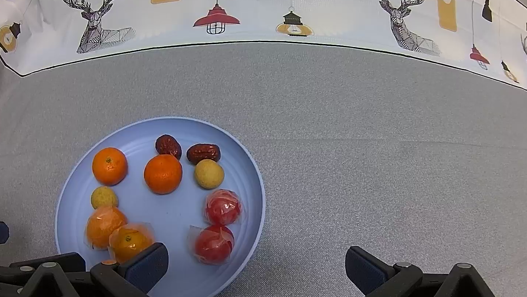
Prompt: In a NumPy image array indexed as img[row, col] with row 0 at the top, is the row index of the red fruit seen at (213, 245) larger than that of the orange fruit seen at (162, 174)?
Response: yes

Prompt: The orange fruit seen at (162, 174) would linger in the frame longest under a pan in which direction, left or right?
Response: left

